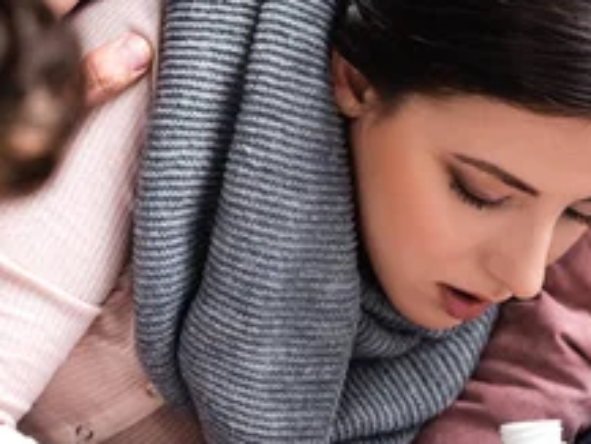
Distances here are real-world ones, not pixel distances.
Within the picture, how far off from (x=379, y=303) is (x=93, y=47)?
1.01 feet

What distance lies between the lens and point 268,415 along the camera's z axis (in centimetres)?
129

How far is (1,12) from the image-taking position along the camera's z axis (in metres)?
0.56

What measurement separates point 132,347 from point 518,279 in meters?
0.32

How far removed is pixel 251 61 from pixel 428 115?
15 cm

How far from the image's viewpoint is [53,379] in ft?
4.37

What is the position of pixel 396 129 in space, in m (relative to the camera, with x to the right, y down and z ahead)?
(0.07, -0.07, 1.21)

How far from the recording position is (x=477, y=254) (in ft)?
3.98

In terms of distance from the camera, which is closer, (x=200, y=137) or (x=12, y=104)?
(x=12, y=104)

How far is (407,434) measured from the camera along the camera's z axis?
1430 millimetres

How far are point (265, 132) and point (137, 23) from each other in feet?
0.49

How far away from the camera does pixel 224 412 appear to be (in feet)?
4.20

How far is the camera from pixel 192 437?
4.61 ft

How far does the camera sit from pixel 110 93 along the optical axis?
1.25 meters

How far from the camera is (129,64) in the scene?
1.26 meters

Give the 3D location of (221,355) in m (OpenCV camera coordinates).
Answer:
(-0.06, 0.10, 1.26)

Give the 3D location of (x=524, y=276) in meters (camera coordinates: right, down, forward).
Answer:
(0.17, 0.04, 1.21)

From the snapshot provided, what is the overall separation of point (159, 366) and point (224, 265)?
4.2 inches

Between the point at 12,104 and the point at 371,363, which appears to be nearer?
the point at 12,104

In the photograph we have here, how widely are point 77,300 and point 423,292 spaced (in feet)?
0.88

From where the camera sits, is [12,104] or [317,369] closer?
[12,104]
